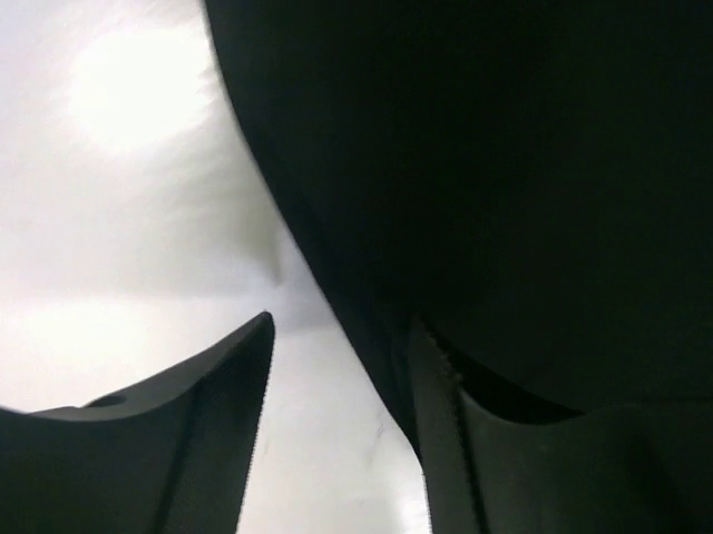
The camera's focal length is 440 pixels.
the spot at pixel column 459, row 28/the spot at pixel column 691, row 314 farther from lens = The spot at pixel column 691, row 314
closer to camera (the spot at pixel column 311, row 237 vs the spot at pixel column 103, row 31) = The spot at pixel column 103, row 31
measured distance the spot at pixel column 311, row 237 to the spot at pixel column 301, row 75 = 5.2 cm
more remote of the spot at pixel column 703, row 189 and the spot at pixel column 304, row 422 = The spot at pixel column 304, row 422
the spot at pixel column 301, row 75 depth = 12.2 cm
